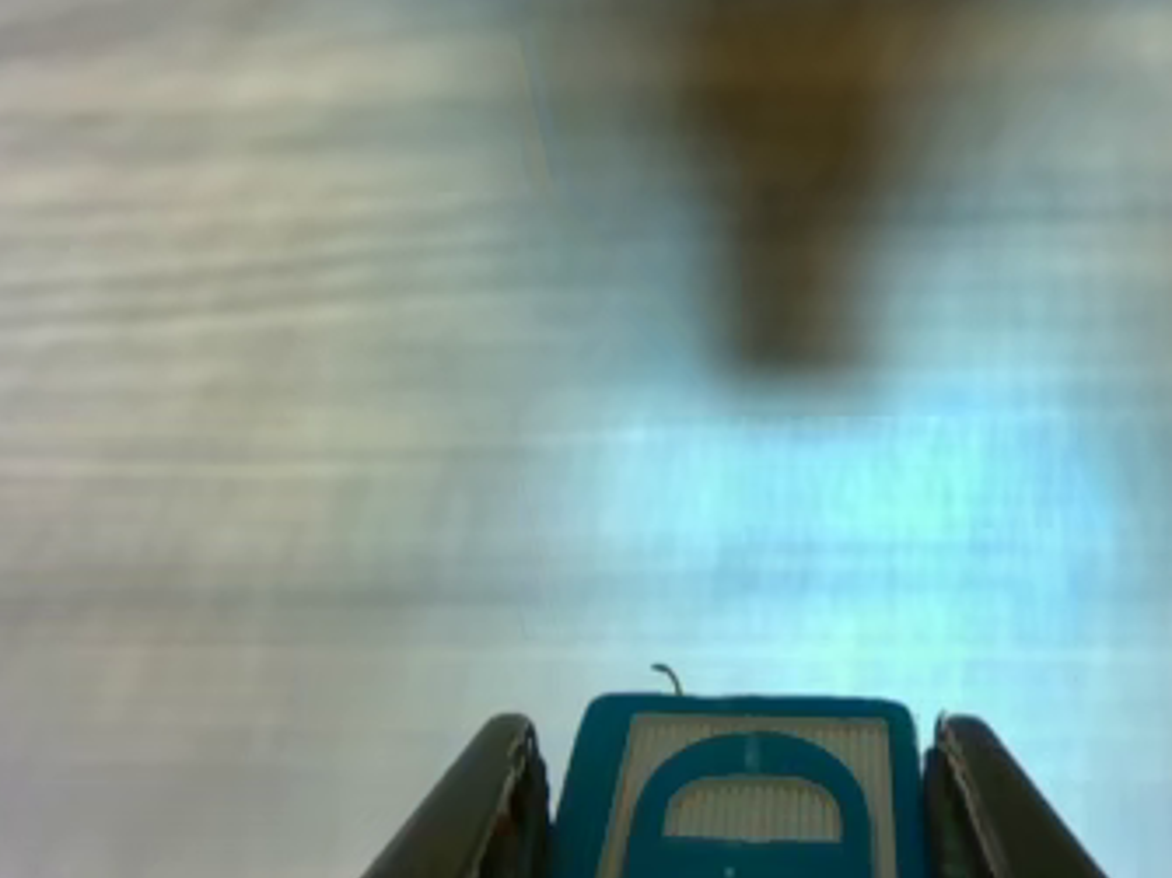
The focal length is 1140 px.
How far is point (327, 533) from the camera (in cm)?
15.7
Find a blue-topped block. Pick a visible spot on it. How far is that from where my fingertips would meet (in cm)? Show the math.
Where the fingertips would meet: at (729, 786), depth ~ 9.5 cm
Blue-topped block: at (736, 865), depth ~ 8.4 cm
Forward = object depth - fingertip depth = 8.4 - 9.5 = -1.1 cm
Right of the fingertips ~ 0.1 cm
Down from the fingertips ~ 0.2 cm
Straight-line distance = sqrt(forward**2 + right**2 + down**2) = sqrt((-1.1)**2 + 0.1**2 + 0.2**2) = 1.1 cm
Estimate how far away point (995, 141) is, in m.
0.118
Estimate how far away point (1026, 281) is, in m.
0.127
